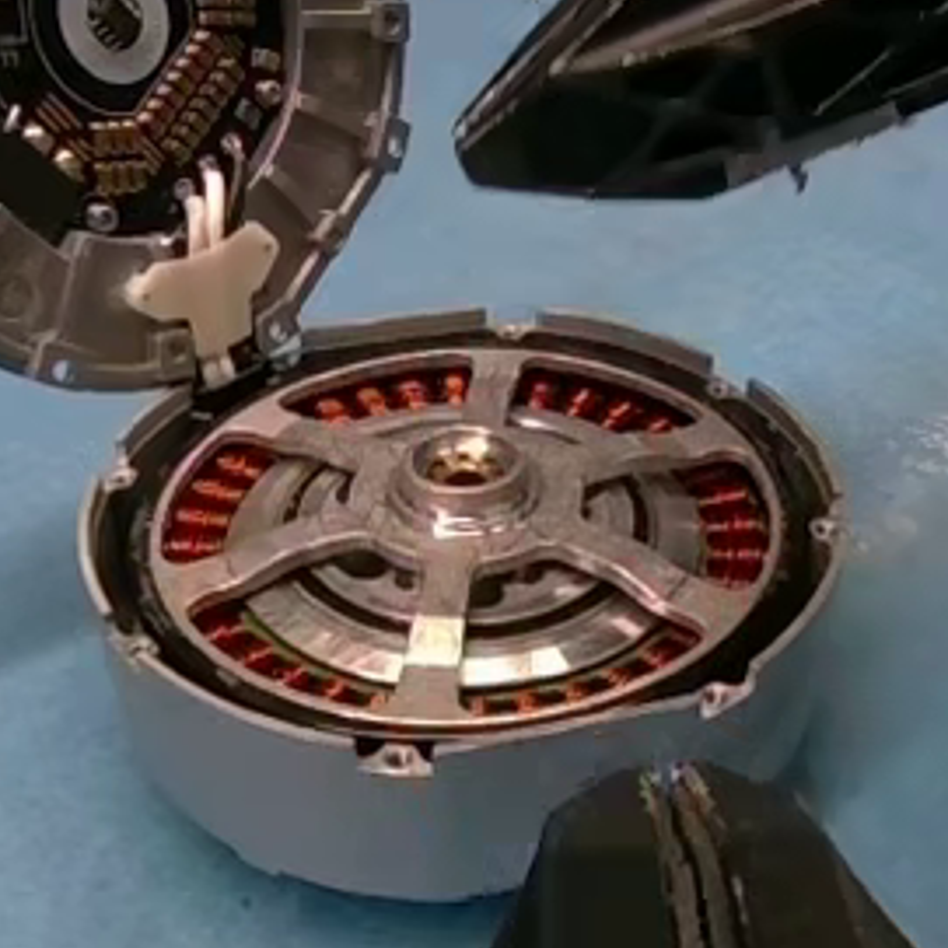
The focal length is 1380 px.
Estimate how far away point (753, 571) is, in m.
0.171
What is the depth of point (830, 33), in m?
0.146
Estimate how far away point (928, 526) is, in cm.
23.4
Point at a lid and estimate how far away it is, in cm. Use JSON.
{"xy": [75, 26], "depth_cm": 17.2}
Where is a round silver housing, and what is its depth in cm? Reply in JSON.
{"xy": [474, 568], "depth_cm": 17.1}
